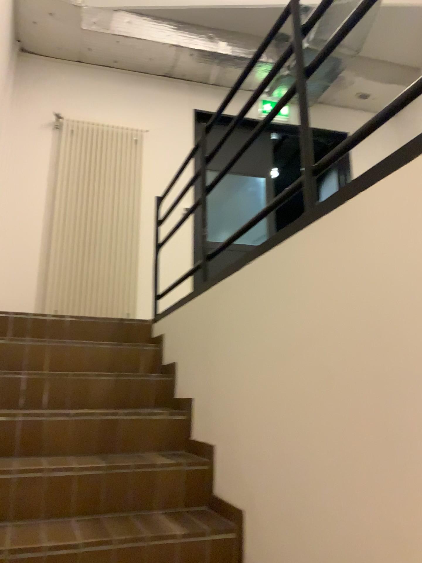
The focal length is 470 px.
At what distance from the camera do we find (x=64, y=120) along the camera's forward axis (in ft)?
14.8

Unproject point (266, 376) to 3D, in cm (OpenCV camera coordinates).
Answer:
(18, 33, 153)

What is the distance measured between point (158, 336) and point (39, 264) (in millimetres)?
1754

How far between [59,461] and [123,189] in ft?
10.2

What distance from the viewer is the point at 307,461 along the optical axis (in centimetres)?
127

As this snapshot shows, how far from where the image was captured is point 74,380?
2365 mm

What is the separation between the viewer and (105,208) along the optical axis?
14.4 ft

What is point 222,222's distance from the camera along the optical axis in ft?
15.2

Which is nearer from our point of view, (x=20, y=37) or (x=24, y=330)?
(x=24, y=330)

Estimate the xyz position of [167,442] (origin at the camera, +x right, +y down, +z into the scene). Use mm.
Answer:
(-199, 768, 2166)

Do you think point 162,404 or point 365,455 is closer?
point 365,455

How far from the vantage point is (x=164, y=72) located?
4980 mm

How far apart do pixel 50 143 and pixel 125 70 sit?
118cm

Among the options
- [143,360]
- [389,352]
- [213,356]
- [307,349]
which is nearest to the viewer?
[389,352]

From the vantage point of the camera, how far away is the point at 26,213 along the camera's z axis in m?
4.22

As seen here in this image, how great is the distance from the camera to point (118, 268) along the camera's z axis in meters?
4.24

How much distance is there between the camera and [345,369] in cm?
118

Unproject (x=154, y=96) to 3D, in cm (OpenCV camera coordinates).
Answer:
(-59, -187, 490)

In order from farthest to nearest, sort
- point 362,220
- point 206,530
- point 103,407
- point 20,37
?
point 20,37 → point 103,407 → point 206,530 → point 362,220

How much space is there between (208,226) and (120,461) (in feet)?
9.86

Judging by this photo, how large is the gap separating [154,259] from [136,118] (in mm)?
2144

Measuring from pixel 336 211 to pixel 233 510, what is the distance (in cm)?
110

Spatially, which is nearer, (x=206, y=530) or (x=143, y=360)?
(x=206, y=530)
